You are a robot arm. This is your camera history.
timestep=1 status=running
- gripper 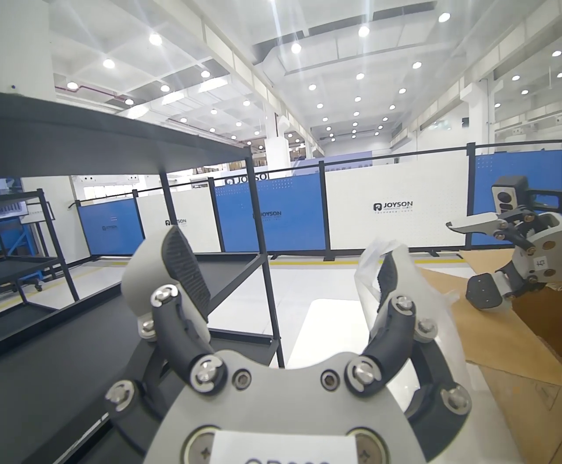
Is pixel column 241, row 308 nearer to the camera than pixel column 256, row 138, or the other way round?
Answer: pixel column 241, row 308
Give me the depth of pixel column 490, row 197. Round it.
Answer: 2.0m
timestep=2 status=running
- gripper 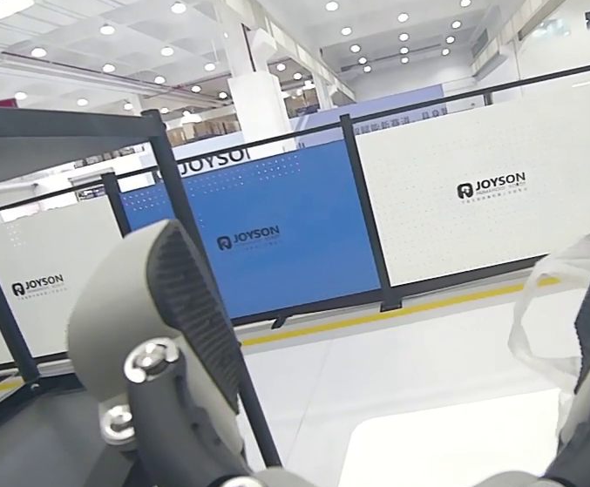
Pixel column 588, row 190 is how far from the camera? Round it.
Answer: 2.1m
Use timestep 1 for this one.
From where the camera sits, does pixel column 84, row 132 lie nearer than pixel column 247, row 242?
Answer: yep
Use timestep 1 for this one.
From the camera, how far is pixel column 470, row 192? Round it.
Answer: 2.0m
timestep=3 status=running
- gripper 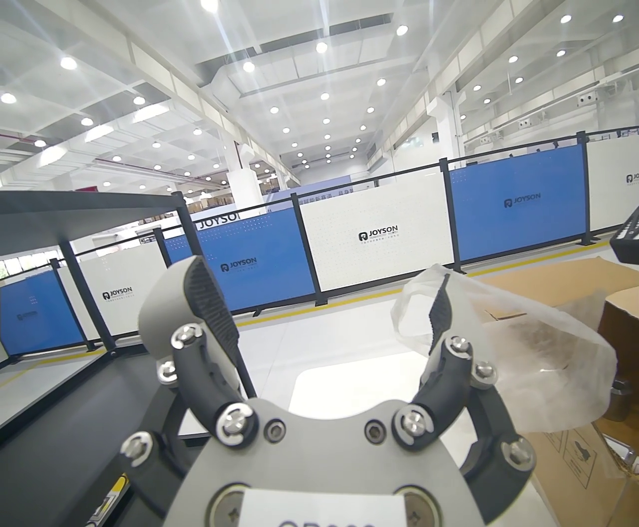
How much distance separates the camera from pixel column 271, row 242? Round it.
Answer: 2.4m
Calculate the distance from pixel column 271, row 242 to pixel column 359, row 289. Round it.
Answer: 1.1m
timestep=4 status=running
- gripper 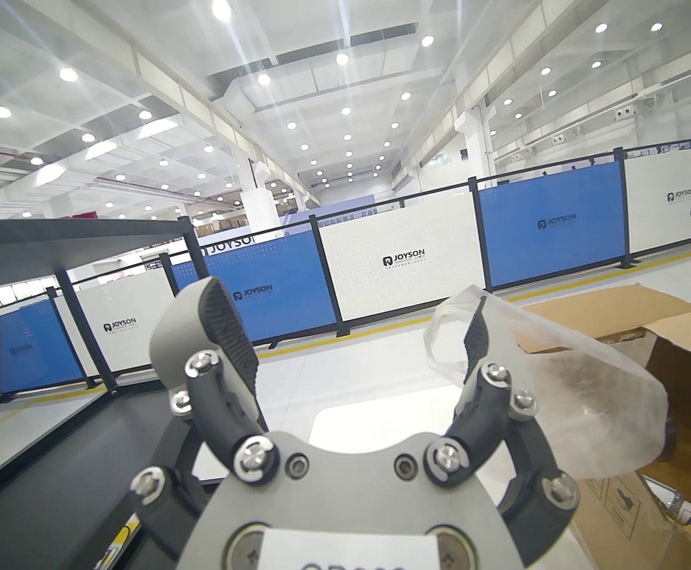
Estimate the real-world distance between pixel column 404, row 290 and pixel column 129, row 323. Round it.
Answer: 2.8m
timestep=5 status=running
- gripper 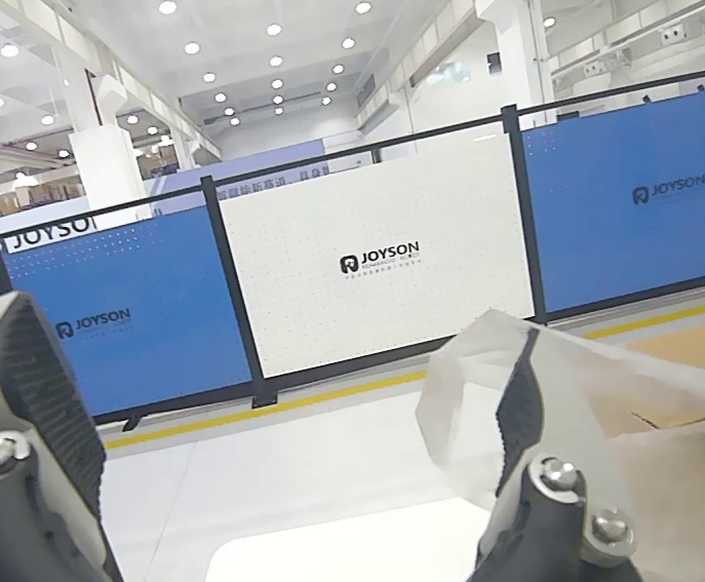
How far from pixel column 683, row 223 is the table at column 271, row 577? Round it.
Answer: 2.9m
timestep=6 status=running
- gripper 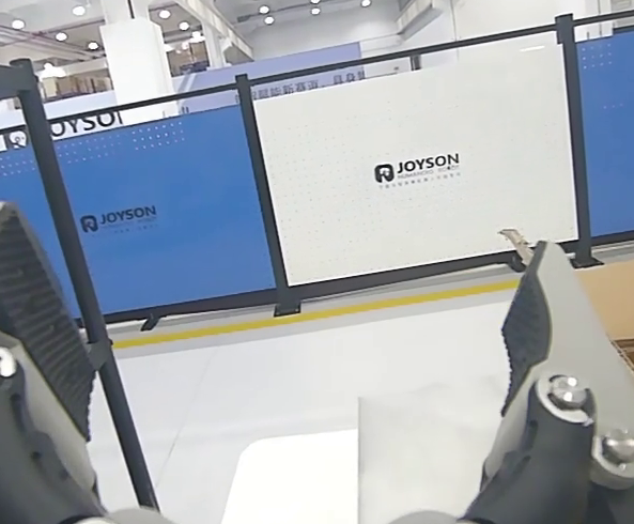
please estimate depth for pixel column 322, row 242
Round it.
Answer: 2.5m
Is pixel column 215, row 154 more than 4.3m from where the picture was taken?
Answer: nope
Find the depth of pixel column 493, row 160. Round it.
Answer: 2.4m
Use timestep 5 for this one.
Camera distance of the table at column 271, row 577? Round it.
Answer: 0.5m
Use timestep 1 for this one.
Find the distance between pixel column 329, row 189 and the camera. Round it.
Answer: 2.4m
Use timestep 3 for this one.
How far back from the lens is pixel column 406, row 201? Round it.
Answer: 2.3m
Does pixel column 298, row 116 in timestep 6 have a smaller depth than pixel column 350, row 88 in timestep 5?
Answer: yep
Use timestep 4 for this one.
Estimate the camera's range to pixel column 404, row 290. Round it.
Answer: 2.5m
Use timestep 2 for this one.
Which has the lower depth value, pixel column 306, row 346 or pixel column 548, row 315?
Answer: pixel column 548, row 315
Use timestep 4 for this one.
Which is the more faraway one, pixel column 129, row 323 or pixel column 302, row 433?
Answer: pixel column 129, row 323
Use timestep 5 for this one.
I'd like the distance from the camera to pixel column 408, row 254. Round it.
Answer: 2.5m
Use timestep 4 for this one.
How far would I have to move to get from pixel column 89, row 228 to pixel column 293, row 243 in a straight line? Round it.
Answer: 2.1m
